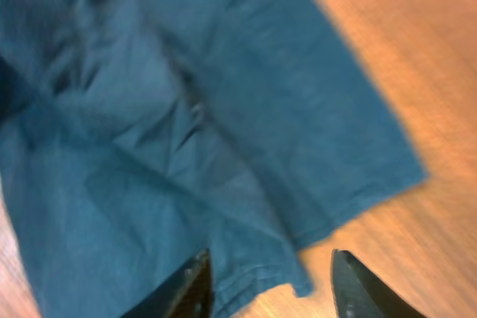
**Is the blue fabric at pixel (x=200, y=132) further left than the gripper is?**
yes

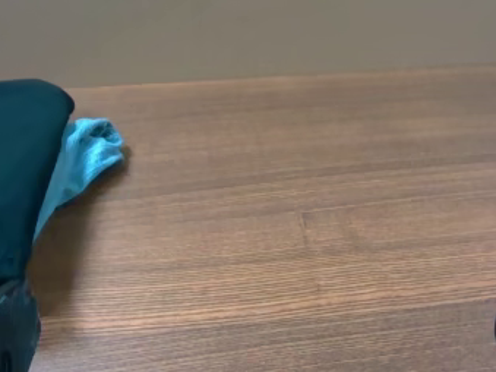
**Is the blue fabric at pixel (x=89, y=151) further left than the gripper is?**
yes

